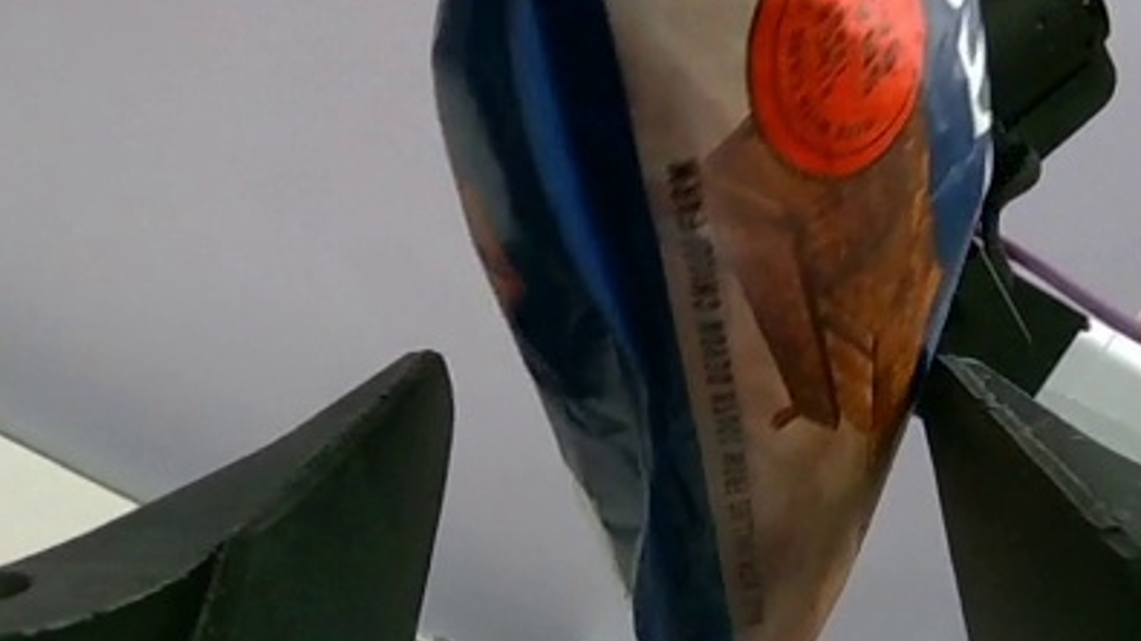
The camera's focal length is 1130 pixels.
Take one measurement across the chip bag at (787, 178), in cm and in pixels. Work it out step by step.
Actual size: about 5.3 cm
Edges: (465, 211), (985, 158)
Apparent size = sqrt((985 - 465)^2 + (211 - 158)^2) = 523 px
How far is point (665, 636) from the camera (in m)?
0.128
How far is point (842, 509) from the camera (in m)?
0.126
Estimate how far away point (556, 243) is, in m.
0.102
